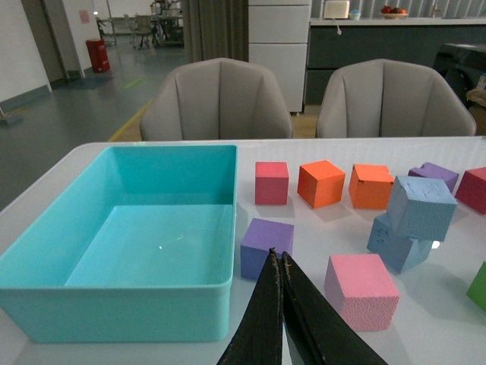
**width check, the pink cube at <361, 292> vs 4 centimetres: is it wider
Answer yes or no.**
Yes

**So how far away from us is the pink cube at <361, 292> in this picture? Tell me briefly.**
It's about 31.3 centimetres away.

